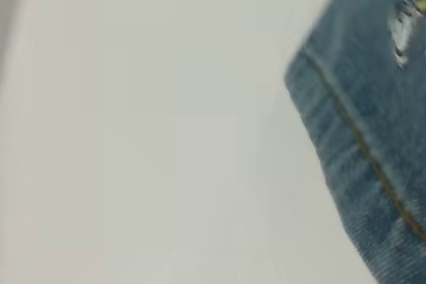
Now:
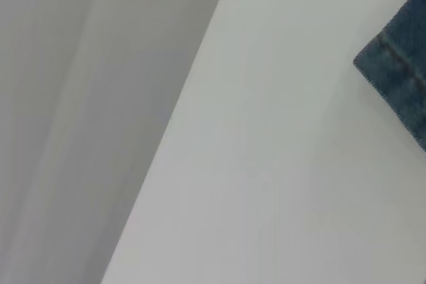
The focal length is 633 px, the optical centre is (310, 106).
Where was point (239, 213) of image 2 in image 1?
out of view
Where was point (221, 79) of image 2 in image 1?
out of view
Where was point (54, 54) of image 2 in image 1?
out of view
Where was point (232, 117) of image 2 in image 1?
out of view
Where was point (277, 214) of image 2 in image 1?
out of view
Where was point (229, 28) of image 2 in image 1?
out of view
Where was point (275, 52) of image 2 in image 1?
out of view
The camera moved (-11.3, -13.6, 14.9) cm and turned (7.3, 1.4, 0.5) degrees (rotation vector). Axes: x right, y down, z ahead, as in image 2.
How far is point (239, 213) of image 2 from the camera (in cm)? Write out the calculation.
Same point in image 1: out of view, so can't triangulate
Depth ~ 29.4 cm
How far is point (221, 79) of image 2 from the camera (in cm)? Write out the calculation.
Same point in image 1: out of view, so can't triangulate
Depth ~ 30.2 cm
